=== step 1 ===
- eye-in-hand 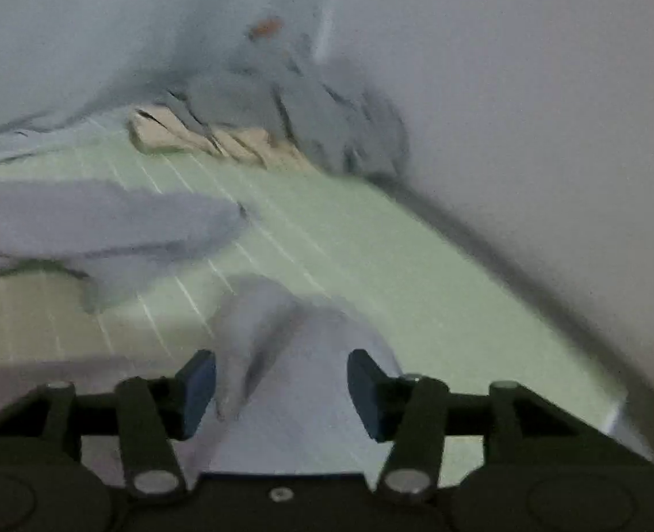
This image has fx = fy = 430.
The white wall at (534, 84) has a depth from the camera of 46.0 centimeters.
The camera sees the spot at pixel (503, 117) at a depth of 50.7 centimeters.
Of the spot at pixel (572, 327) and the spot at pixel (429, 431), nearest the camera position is the spot at pixel (429, 431).
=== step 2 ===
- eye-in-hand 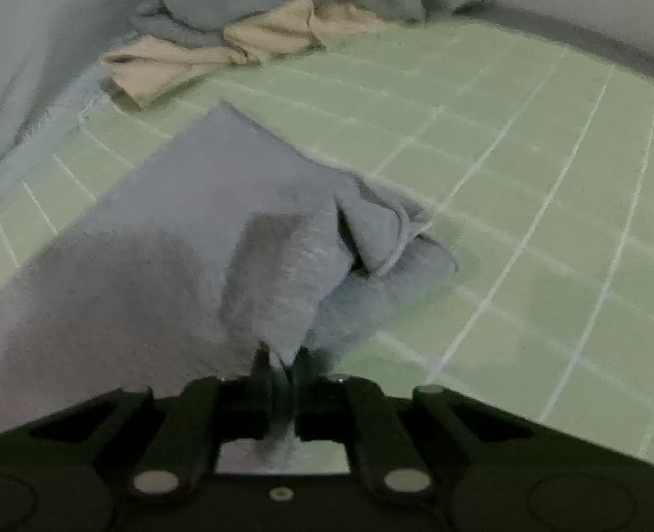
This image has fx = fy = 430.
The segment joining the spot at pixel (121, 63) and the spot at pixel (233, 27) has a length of 11.6 centimeters.
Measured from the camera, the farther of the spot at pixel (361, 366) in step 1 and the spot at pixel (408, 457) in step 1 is the spot at pixel (361, 366) in step 1.
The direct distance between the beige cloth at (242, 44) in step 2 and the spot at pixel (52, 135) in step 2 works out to 21.2 centimeters.
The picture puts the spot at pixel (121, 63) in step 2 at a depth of 33.6 centimeters.
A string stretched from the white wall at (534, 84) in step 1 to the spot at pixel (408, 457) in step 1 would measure 53.3 centimeters.
